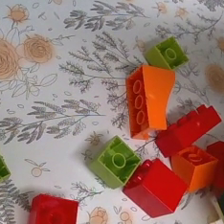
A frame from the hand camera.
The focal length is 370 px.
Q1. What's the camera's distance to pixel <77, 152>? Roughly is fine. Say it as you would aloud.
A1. Thirty-two centimetres.

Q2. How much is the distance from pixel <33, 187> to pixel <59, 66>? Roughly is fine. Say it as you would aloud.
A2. Twelve centimetres.

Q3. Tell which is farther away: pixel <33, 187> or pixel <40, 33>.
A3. Pixel <40, 33>.

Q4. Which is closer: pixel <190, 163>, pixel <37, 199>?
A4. Pixel <37, 199>.

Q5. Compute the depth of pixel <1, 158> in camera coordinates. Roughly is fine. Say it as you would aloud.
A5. Twenty-six centimetres.

